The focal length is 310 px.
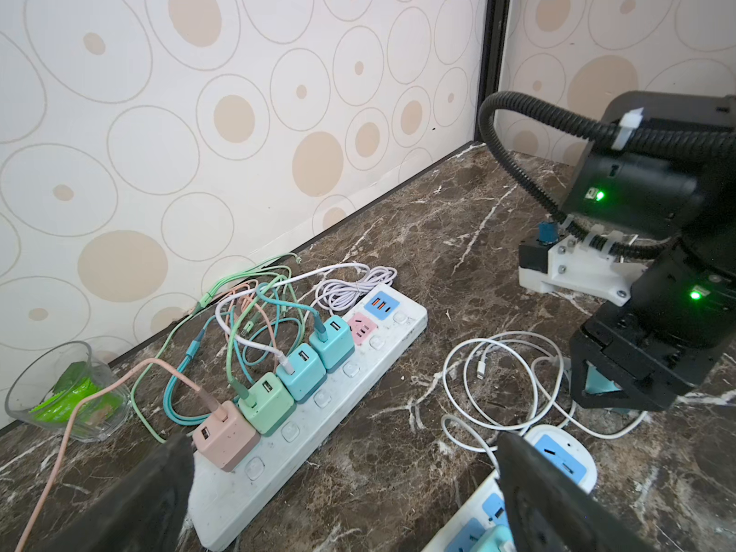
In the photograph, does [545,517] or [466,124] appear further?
[466,124]

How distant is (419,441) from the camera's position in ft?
1.003

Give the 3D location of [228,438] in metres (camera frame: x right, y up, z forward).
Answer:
(-0.122, -0.132, 0.260)

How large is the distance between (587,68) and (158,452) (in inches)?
30.06

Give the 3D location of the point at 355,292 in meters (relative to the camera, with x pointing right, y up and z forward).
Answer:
(-0.019, -0.022, 0.441)

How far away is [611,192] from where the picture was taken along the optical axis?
0.551ft

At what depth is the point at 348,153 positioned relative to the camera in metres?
0.573

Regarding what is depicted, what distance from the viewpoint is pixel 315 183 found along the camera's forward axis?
55.6 cm

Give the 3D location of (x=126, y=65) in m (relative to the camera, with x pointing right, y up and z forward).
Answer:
(-0.272, 0.223, 0.328)

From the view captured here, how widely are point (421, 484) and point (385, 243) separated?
32.9cm

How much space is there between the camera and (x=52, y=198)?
33.5cm

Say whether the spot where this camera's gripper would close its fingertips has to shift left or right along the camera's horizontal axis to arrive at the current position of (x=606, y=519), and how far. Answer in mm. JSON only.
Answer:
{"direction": "right", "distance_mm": 55}

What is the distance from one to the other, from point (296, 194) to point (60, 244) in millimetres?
328

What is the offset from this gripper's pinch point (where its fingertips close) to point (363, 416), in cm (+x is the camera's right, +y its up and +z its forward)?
(0.1, -9.0, 23.4)

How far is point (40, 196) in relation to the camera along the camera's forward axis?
0.327m

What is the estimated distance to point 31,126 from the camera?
300mm

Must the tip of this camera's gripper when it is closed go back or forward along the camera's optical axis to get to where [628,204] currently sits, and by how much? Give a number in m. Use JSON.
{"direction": "forward", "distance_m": 0.071}

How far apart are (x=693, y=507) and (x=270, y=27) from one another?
2.053 ft

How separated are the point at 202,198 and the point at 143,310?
188 mm

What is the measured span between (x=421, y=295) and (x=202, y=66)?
1.296 ft

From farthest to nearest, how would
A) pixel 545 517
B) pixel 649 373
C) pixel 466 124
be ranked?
pixel 466 124 → pixel 649 373 → pixel 545 517

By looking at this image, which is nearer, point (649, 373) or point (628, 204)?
point (628, 204)

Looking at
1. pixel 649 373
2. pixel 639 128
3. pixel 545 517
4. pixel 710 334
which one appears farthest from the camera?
pixel 649 373

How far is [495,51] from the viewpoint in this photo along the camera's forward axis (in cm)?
64.7

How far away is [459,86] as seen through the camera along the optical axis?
66.9 cm

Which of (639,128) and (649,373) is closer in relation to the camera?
(639,128)

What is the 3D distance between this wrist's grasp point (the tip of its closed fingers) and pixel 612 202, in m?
0.175
